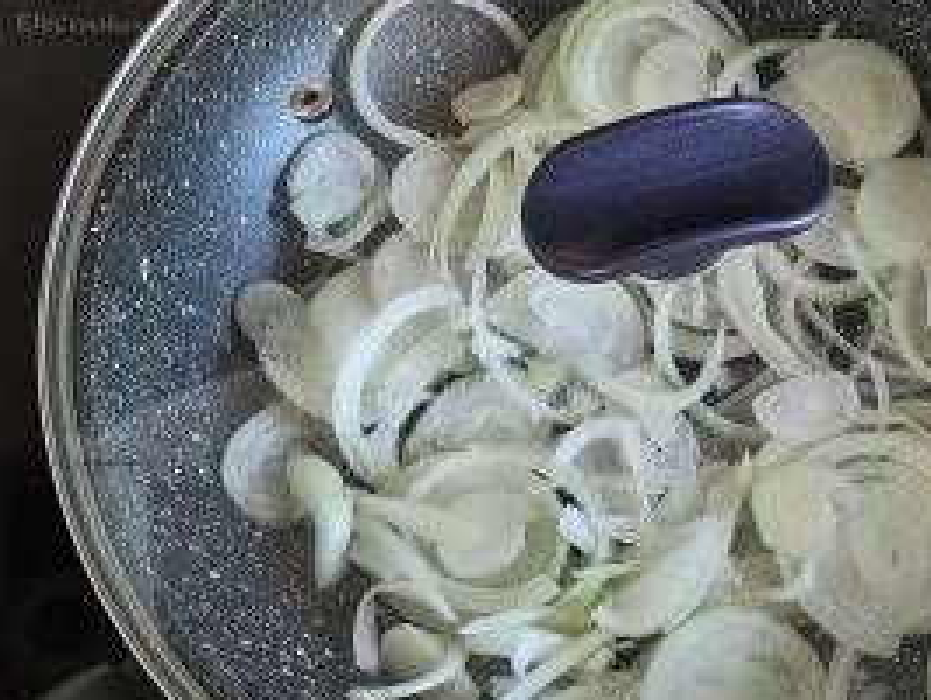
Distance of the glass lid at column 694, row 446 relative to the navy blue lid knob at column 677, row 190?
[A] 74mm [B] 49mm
A
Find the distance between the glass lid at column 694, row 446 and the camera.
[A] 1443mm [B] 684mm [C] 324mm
B
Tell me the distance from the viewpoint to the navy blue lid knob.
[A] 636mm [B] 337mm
A
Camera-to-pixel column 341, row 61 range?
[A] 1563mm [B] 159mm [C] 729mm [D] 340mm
C
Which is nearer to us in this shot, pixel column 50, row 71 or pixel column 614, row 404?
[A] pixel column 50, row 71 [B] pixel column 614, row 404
B
